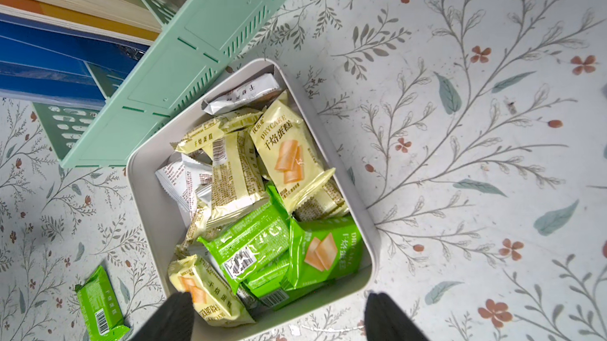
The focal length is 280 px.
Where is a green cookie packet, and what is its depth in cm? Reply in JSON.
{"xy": [100, 307], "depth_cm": 33.9}
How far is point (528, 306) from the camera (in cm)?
20.6
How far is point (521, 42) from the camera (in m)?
0.217
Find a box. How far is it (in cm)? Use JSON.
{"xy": [158, 210], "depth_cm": 29.4}
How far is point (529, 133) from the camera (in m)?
0.211
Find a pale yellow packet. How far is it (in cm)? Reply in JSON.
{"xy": [281, 135], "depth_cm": 23.1}
